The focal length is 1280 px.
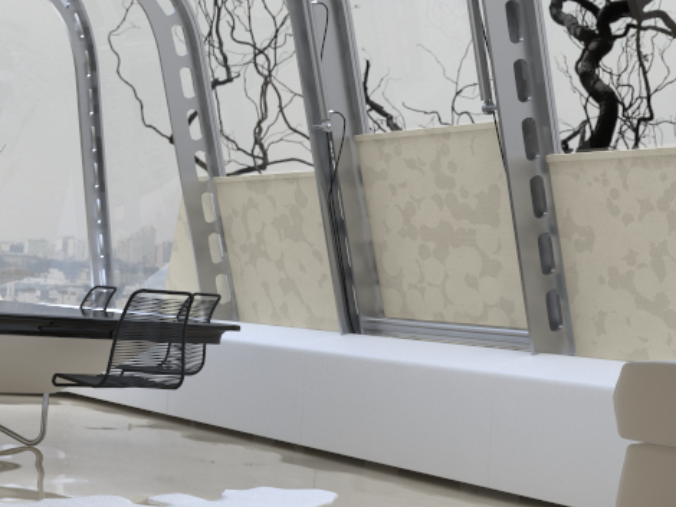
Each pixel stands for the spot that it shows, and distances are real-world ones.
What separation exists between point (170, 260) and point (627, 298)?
4273 millimetres

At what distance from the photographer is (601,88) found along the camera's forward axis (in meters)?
6.28

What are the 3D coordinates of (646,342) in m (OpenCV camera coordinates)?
(1.49, 0.43, 6.33)

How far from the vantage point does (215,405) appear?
8339mm

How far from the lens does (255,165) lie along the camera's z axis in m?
8.65

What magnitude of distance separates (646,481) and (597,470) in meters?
3.33

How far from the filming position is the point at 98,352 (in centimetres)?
657

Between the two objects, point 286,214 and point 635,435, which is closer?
point 635,435

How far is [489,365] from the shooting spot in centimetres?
653

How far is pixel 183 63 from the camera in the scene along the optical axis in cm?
883

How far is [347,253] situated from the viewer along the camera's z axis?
25.5 ft

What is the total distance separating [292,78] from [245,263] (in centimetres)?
145

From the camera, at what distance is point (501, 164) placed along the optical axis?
6798mm

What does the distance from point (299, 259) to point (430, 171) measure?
1.47m

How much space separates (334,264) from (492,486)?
6.23 feet

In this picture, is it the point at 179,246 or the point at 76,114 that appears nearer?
the point at 179,246

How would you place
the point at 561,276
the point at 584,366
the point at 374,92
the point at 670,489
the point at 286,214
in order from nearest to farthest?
the point at 670,489 < the point at 584,366 < the point at 561,276 < the point at 374,92 < the point at 286,214

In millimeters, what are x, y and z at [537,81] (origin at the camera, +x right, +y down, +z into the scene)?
(999, -871, 6543)

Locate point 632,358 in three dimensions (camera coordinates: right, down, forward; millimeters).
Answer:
(1437, 516, 6415)

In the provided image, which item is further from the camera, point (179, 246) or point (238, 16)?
point (179, 246)

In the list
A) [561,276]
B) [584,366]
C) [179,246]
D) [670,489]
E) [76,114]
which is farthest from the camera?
[76,114]

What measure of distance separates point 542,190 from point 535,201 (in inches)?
3.7

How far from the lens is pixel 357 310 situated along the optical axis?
316 inches
